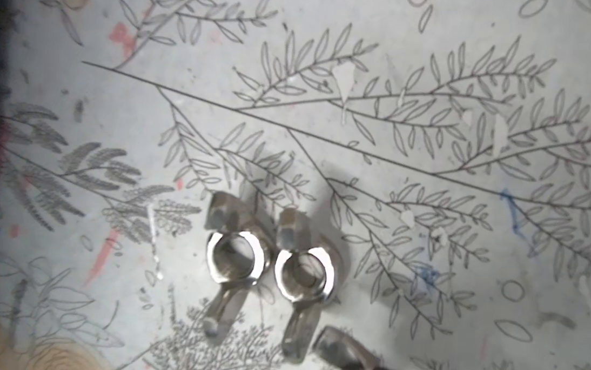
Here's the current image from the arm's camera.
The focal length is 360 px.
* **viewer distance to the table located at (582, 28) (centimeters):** 8
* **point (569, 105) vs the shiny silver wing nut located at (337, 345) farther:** shiny silver wing nut located at (337, 345)
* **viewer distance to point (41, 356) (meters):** 0.15
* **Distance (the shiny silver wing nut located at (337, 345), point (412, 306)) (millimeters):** 24
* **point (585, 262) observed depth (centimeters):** 9
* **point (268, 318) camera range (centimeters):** 12
